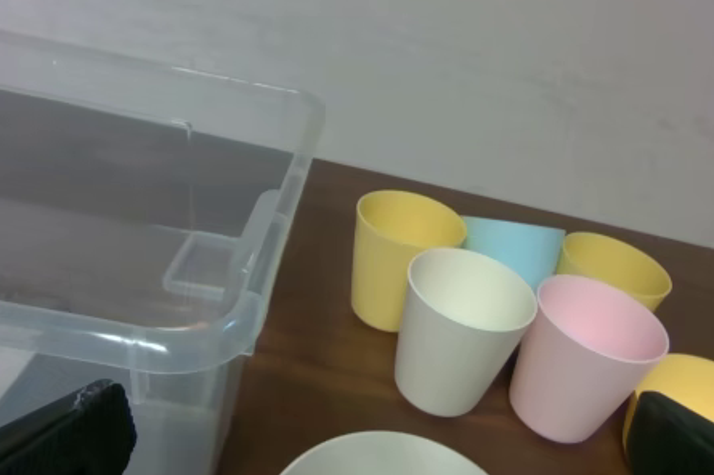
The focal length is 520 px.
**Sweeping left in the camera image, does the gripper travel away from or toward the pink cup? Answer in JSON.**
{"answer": "away from"}

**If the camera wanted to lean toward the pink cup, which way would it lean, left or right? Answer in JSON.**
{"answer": "right"}

